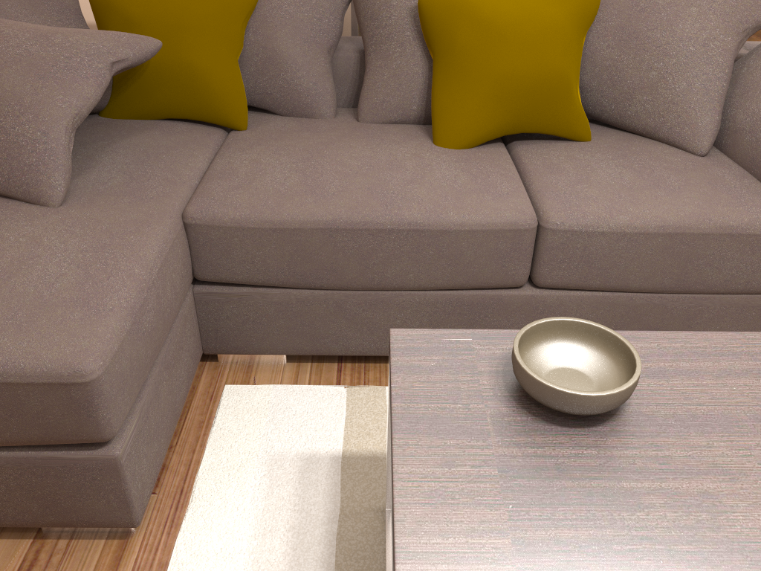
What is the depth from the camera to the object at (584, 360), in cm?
117.9
